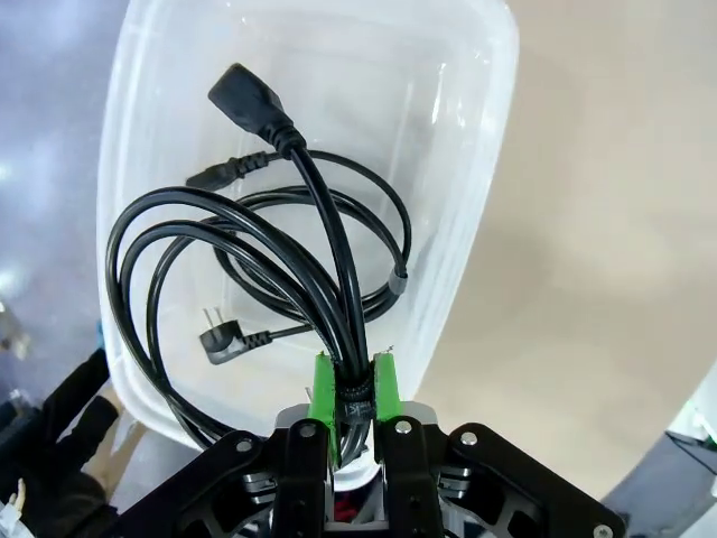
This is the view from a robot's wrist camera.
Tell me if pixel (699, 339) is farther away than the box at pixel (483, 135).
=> Yes.
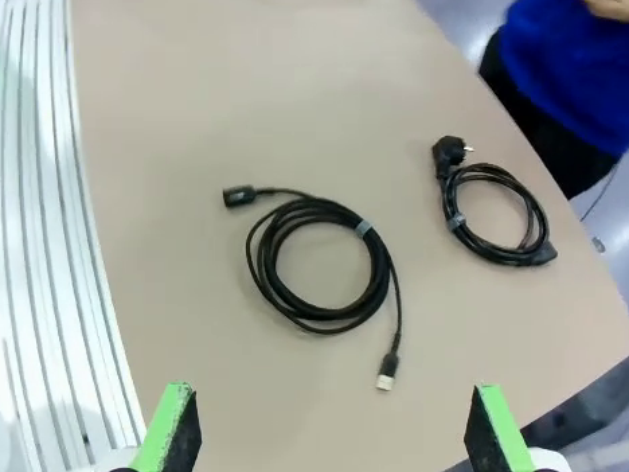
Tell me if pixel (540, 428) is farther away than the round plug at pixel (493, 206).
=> Yes.
